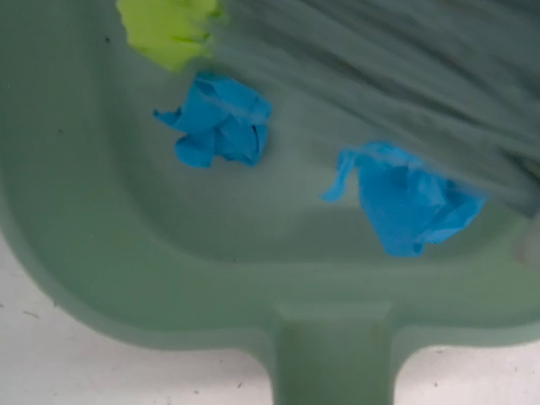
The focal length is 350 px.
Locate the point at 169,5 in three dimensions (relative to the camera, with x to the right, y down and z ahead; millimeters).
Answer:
(-24, -46, 100)

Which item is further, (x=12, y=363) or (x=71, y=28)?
(x=12, y=363)

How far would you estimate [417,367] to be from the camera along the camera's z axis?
0.345 feet

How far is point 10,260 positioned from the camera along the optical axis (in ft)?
0.394

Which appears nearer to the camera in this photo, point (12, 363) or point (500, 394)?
point (500, 394)

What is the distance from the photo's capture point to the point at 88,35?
109 millimetres

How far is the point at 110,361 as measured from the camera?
0.404ft

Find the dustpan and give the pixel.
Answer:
(90,232)

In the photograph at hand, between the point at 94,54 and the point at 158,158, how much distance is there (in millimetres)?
29

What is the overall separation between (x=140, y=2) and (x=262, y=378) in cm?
10.6

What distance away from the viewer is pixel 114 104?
0.110 m

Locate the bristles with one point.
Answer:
[388, 65]

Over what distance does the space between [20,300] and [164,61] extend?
82mm

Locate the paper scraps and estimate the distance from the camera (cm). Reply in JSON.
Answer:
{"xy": [221, 122], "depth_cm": 10.0}

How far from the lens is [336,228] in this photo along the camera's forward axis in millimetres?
102

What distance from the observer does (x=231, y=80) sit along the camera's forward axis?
10.2cm

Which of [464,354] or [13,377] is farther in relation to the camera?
[13,377]

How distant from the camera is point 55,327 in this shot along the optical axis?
123 mm

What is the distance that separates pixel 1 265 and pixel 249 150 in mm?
82

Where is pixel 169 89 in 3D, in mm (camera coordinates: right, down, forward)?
(-26, -28, 107)
